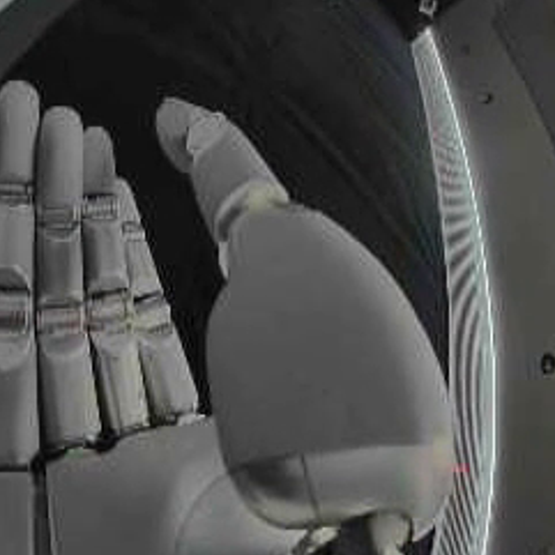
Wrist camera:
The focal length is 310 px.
Comparing pixel (464, 261) with pixel (242, 104), the object at greater depth is pixel (464, 261).
Measured point to point, pixel (240, 33) and pixel (436, 222) are 1.41 m apart.
Depth-wise, of pixel (436, 222) and pixel (417, 56), the nearer is pixel (436, 222).
Of pixel (240, 33) and pixel (381, 35), the more remote from the camera is pixel (381, 35).
The camera is separated from pixel (411, 79) by 2.19 m.
